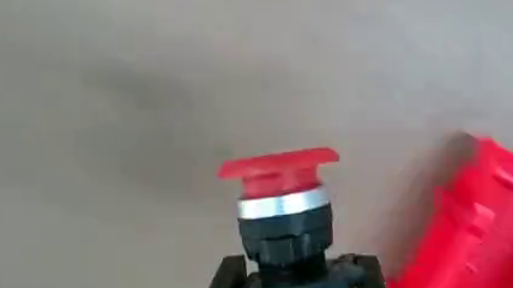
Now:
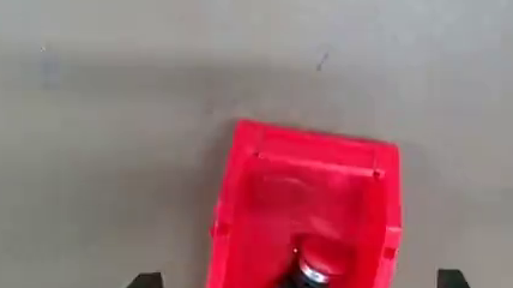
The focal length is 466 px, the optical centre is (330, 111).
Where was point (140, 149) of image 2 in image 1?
[357, 116]
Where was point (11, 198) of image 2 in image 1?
[222, 131]
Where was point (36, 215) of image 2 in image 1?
[239, 153]
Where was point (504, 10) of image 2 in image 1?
out of view
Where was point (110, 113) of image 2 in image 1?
[341, 75]
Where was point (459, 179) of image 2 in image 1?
out of view
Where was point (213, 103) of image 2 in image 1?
[437, 91]
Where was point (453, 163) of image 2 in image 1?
out of view
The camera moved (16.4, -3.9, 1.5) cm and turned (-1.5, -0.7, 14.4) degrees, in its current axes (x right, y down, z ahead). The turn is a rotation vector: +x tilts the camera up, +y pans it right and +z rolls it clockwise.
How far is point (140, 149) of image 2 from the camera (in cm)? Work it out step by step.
Match in image 1: (357, 116)
Lens distortion: small
With the camera's turn undone = (357, 116) rotated by (1.5, 0.7, -14.4) degrees = (362, 96)
Shift in x = 362 - 140 = 222 px
Pixels from centre = 362 - 330 = 32 px
Depth = (focal length · move right - pixels from centre · move ahead) / shift = (466 · 16.4 - 32 · 1.5) / 222 = (7642.4 - 48) / 222 = 7594.4 / 222 = 34.2 cm
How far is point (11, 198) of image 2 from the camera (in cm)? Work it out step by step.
Match in image 1: (222, 131)
Lens distortion: small
With the camera's turn undone = (222, 131) rotated by (1.5, 0.7, -14.4) degrees = (235, 144)
Shift in x = 235 - 11 = 224 px
Pixels from centre = 235 - 330 = -95 px
Depth = (focal length · move right - pixels from centre · move ahead) / shift = (466 · 16.4 - (-95) · 1.5) / 224 = (7642.4 - (-142.5)) / 224 = 7784.9 / 224 = 34.8 cm
